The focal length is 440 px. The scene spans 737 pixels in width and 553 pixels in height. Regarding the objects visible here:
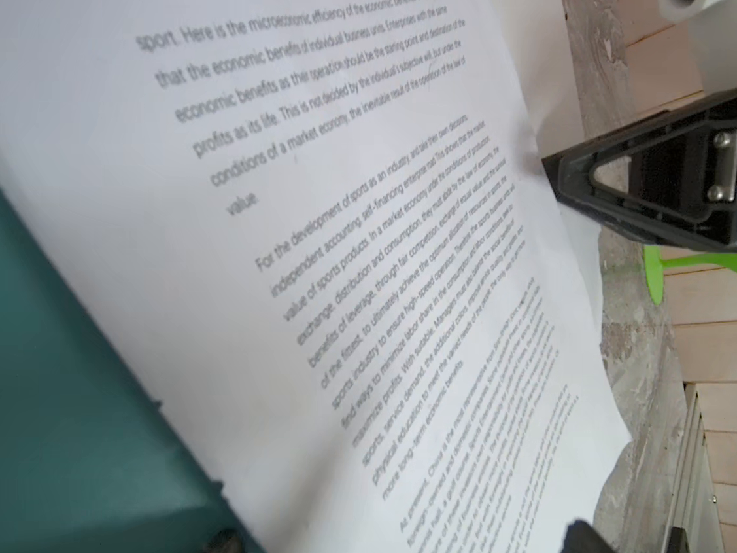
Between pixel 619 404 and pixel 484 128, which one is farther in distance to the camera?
pixel 619 404

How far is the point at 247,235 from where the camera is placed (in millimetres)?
107

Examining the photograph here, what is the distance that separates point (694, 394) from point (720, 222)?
1.478 feet

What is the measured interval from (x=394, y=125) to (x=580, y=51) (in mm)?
245

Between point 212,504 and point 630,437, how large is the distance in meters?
0.324

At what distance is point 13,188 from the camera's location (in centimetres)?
7.9

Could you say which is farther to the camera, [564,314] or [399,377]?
[564,314]

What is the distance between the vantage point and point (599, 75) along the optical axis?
1.138ft

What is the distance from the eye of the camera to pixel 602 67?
0.358 m

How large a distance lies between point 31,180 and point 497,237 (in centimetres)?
16.1

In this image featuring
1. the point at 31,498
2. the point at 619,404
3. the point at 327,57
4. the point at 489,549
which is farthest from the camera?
the point at 619,404

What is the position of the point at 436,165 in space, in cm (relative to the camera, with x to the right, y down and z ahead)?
(2.6, -3.8, 16.5)

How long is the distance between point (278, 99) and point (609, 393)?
0.276 meters

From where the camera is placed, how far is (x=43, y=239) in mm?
81

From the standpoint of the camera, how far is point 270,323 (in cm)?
11.0

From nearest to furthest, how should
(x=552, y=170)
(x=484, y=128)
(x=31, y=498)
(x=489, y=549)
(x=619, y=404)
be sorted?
(x=31, y=498) < (x=489, y=549) < (x=484, y=128) < (x=552, y=170) < (x=619, y=404)

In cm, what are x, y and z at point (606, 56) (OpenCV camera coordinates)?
(20.6, -17.6, 36.9)

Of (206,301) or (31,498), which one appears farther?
(206,301)

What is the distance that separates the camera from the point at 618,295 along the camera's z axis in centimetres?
32.3

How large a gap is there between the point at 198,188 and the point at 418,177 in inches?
3.12

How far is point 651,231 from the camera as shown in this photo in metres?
0.203

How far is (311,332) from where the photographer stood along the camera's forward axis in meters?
0.118

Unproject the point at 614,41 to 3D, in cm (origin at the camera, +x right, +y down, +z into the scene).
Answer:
(22.7, -20.1, 39.4)
